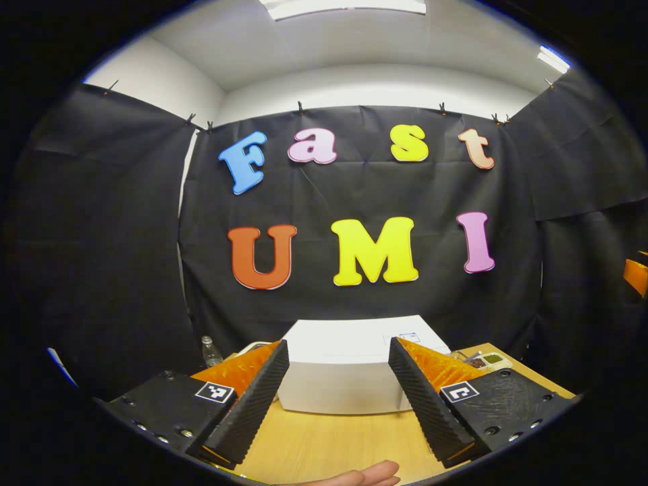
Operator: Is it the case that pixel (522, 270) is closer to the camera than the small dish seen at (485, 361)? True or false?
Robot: False.
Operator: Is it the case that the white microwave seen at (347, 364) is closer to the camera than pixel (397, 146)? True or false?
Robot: True.
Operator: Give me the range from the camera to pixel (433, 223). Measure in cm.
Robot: 76.8 cm.
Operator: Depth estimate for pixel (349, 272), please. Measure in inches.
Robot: 31.7 in.
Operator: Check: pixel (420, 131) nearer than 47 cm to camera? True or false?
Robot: False.
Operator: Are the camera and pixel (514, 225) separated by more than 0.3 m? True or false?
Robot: True.
